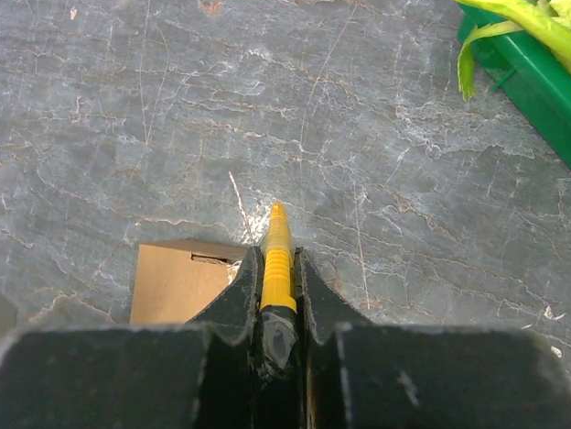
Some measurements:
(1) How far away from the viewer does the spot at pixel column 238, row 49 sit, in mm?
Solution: Around 278mm.
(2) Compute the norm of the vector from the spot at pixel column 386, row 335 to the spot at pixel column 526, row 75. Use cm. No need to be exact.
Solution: Somewhere around 22cm.
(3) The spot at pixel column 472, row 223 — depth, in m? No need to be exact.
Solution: About 0.24m from the camera.
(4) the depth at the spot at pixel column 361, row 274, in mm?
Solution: The depth is 256mm.
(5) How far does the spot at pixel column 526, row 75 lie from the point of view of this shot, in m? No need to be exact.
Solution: That's 0.19m.
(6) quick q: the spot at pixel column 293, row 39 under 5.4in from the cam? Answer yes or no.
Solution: no
